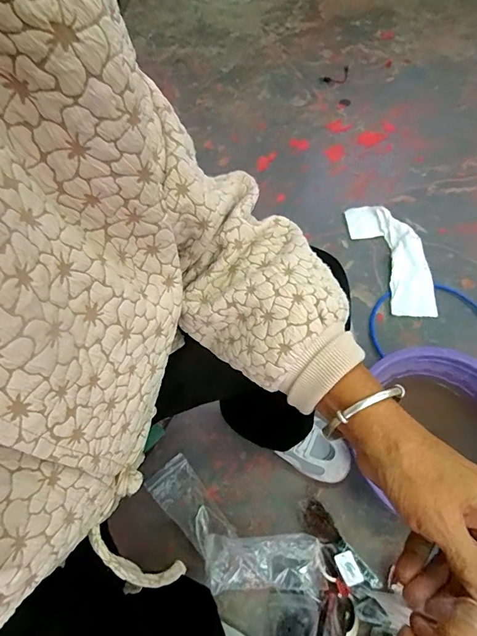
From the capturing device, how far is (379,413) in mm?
246

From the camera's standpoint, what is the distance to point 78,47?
0.144m

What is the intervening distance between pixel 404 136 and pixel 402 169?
0.419 feet

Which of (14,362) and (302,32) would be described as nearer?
(14,362)

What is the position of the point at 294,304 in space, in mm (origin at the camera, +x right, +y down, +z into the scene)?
(38, -9, 266)

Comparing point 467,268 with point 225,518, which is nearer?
point 225,518

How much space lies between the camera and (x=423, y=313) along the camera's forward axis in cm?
86.5

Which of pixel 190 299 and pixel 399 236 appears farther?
pixel 399 236

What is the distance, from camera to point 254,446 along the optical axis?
73.4 cm

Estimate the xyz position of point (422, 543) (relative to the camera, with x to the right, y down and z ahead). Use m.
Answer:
(0.116, 0.143, 0.250)

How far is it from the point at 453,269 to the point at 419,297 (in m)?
0.159

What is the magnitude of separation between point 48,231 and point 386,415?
0.212m

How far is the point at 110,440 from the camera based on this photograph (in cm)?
22.4

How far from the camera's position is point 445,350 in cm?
71.6

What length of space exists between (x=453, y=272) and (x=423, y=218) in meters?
0.160

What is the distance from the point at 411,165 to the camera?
1114 mm

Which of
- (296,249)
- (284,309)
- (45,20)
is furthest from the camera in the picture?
(296,249)

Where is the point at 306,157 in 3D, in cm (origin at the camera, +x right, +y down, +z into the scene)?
(19.4, -45.7, 112.4)

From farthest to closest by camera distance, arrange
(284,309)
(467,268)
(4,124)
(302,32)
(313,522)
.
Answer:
(302,32) > (467,268) > (313,522) > (284,309) > (4,124)

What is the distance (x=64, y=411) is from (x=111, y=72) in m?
0.145

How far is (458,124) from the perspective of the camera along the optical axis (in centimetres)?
121.7

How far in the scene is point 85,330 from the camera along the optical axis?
19.0 cm

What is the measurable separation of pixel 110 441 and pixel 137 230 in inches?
4.70
